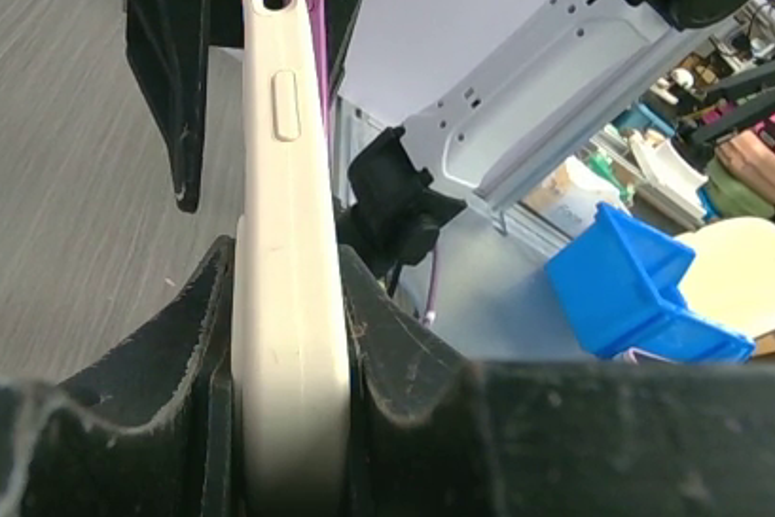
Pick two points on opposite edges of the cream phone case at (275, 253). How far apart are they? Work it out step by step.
Real size ≈ 1.2 cm
Opposite edges: (238, 256), (336, 250)
Apparent size = √((336 - 238)² + (256 - 250)²) = 98 px
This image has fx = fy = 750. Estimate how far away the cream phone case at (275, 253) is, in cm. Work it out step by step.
Distance = focal length · real size / apparent size = 750 · 1.2 / 98 = 9.2 cm
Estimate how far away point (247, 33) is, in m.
0.126
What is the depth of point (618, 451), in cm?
3.2
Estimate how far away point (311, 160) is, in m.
0.104
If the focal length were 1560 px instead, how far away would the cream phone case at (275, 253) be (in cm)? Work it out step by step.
Distance = focal length · real size / apparent size = 1560 · 1.2 / 98 = 19.1 cm
